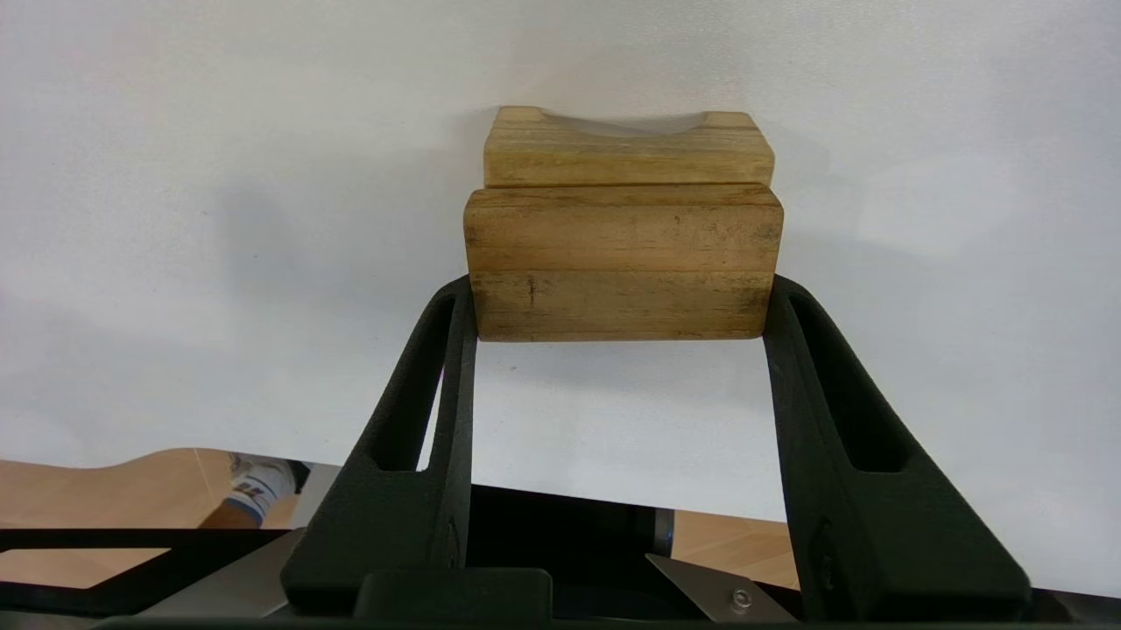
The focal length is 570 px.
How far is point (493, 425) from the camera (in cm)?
19.6
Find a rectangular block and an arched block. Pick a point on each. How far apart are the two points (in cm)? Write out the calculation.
Rectangular block: pixel (624, 263), depth ≈ 12.4 cm
Arched block: pixel (627, 148), depth ≈ 12.6 cm
Difference across the image ≈ 2.6 cm
Depth difference = 12.6 - 12.4 = 0.2 cm
Straight-line distance = √(difference across the image² + depth difference²) = √(2.6² + 0.2²) = 2.6 cm
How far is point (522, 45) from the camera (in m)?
0.124
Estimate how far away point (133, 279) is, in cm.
16.4
